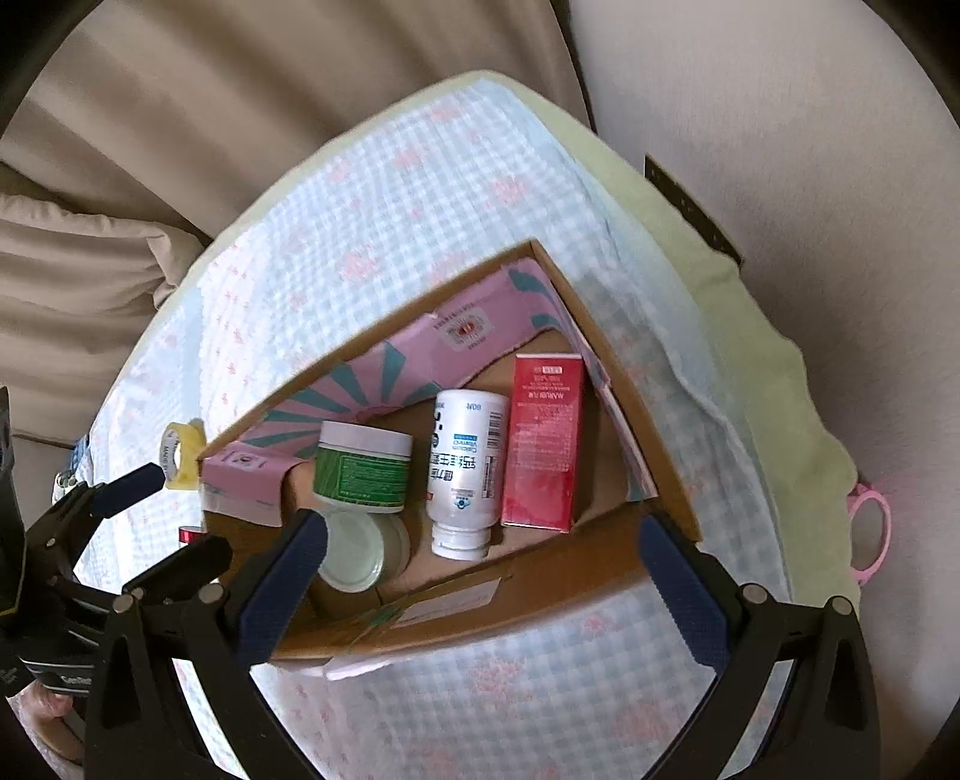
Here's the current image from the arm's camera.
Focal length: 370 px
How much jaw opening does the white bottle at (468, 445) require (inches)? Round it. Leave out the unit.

2

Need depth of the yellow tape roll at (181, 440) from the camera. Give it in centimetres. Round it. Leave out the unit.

36

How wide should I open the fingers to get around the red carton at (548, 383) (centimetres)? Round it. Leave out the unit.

4

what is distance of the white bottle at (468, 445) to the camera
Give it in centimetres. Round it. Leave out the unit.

22

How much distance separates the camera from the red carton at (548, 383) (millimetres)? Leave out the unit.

218

